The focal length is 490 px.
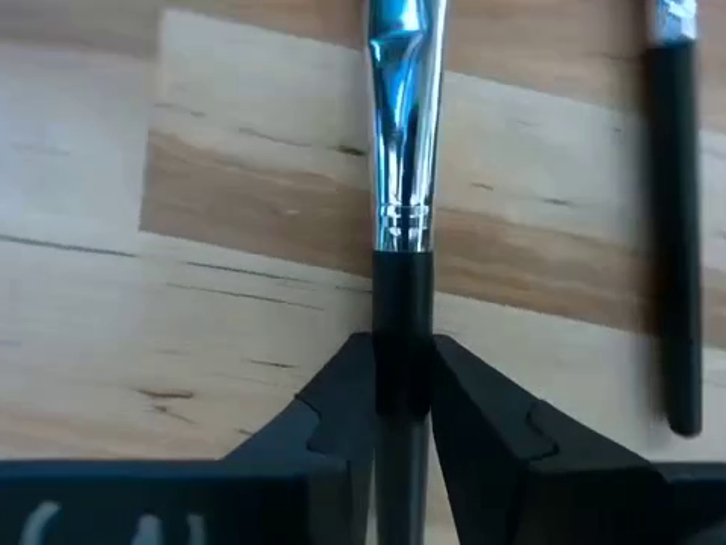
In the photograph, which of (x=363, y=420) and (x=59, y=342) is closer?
(x=363, y=420)

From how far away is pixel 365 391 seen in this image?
7.7 centimetres

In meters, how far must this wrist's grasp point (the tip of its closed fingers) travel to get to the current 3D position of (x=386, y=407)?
0.013

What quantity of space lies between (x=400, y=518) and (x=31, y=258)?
9.7 cm

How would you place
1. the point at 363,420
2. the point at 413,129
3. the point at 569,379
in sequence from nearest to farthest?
1. the point at 363,420
2. the point at 413,129
3. the point at 569,379

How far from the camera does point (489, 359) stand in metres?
0.111

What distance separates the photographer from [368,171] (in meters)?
0.100

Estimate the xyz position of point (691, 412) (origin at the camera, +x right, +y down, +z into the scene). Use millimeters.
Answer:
(74, 31, 108)

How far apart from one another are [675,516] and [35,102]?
118 millimetres

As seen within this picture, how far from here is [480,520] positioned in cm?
7.2

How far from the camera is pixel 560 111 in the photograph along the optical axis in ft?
0.317

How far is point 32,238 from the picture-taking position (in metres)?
0.103

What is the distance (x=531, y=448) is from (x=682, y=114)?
7.3 cm

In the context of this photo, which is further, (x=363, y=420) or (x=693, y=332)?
(x=693, y=332)

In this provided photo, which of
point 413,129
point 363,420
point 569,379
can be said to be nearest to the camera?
point 363,420

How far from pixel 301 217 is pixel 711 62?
86 millimetres

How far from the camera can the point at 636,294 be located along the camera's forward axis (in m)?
0.107

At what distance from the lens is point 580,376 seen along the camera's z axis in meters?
0.113

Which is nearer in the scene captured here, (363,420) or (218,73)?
(363,420)

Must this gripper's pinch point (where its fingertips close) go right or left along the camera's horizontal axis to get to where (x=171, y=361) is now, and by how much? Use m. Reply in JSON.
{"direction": "left", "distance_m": 0.054}

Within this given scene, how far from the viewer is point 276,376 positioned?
0.112m

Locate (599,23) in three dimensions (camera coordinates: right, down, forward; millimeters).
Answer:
(45, -47, 92)

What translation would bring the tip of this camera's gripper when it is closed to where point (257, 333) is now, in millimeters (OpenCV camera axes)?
(-34, -7, 0)

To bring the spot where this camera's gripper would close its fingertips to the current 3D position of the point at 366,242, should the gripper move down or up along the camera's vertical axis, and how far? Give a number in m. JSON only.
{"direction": "up", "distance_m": 0.026}

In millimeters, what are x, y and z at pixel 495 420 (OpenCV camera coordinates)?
(19, 21, 68)

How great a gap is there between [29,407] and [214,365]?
0.046 m

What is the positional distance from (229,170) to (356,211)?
0.089 ft
